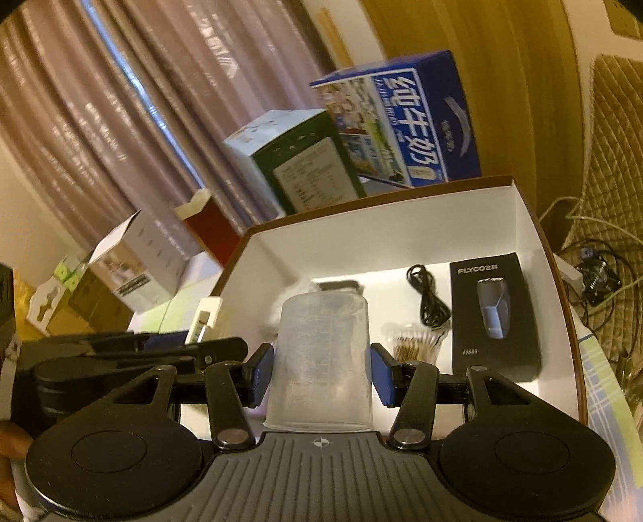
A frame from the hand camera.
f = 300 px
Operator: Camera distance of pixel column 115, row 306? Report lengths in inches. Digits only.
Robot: 45.0
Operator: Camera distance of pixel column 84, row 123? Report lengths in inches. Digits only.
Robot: 39.5
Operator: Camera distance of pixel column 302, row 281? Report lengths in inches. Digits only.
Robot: 17.8
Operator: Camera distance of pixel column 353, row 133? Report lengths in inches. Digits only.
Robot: 20.1
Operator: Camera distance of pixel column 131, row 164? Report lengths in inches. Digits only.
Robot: 48.0
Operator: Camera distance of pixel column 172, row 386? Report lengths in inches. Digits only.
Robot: 3.0
